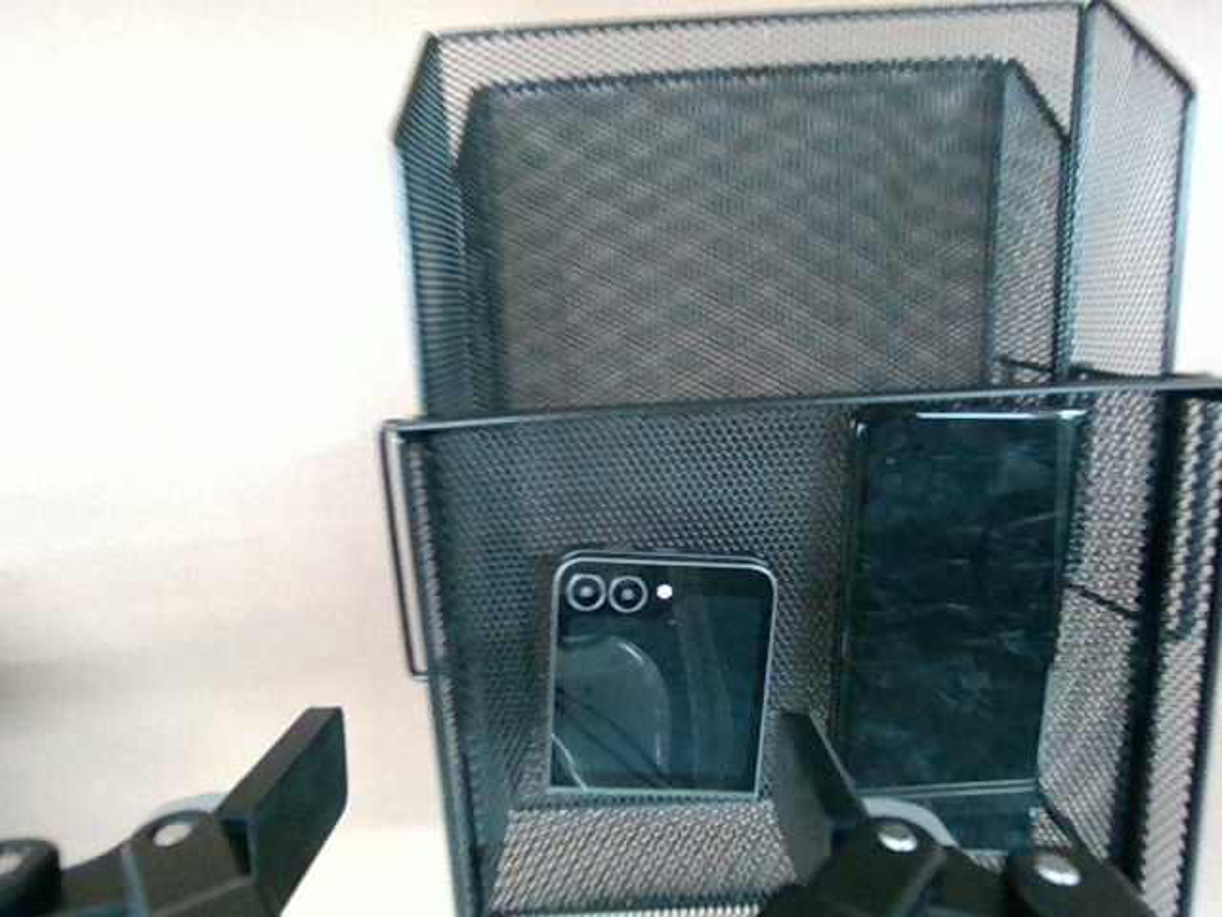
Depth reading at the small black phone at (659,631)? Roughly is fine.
roughly 24 centimetres
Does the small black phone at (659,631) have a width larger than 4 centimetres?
yes
